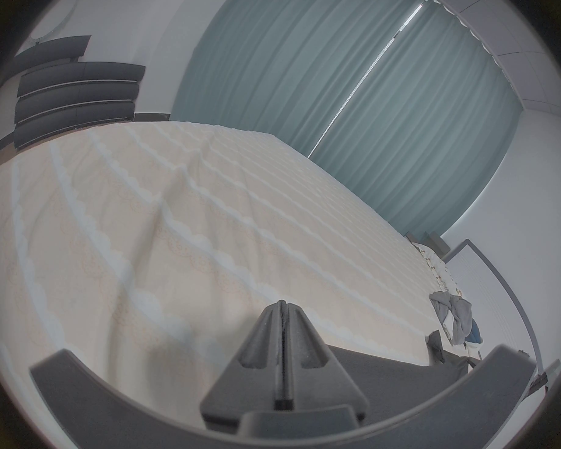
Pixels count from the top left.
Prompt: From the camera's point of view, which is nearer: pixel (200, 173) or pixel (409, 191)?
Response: Pixel (200, 173).

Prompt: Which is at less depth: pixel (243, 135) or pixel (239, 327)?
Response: Pixel (239, 327).

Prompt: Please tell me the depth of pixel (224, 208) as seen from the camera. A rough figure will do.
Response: 217 mm.

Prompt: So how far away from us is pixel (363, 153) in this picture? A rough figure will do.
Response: 1153 mm.

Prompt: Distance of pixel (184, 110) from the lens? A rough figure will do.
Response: 1399 mm.

